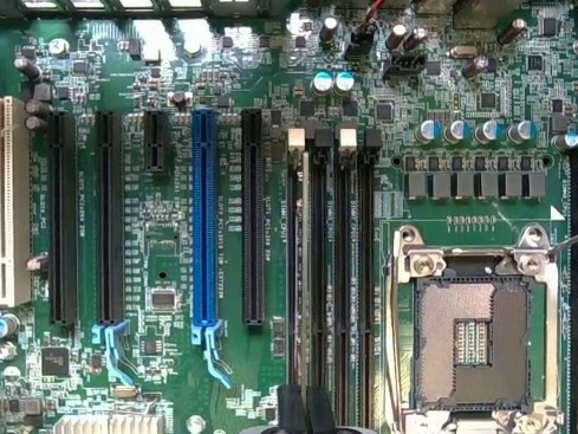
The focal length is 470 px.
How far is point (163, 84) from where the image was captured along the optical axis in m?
0.202

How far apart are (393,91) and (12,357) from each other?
20.4 centimetres

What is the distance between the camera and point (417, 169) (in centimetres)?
20.7

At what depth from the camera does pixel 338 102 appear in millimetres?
206

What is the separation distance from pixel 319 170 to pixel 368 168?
0.021m

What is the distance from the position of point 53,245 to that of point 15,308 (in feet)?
0.116

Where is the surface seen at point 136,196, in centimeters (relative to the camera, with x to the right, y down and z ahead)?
(-6.7, -0.9, 20.1)

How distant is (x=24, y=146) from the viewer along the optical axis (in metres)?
0.191

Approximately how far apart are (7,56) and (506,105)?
0.220m

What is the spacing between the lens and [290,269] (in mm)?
203

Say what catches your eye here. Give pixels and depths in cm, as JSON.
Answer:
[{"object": "processor socket", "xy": [474, 334], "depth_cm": 20.6}]

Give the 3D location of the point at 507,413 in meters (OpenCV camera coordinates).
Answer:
(0.096, 0.086, 0.206)

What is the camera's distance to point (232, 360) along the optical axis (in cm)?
20.2

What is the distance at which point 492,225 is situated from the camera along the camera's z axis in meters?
0.208

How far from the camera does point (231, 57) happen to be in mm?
204
